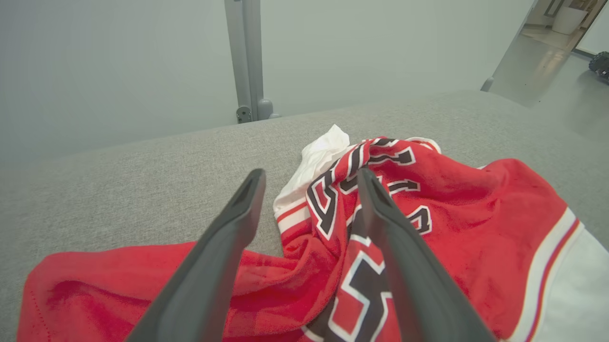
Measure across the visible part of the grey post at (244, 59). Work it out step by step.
Physical size ≈ 6.9 cm
Edge pixels: (232, 61), (261, 58)
Size in the image = √((261 − 232)² + (61 − 58)²) = 29 px
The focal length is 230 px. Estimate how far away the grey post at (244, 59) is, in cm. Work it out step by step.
Distance from the camera = focal length × physical size / size in the image = 230 × 6.9 / 29 = 54.7 cm
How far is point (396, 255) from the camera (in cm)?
6.9
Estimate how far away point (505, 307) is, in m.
0.13
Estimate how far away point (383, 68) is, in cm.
70.3
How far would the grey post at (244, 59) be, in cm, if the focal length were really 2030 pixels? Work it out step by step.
Distance from the camera = focal length × physical size / size in the image = 2030 × 6.9 / 29 = 483.0 cm
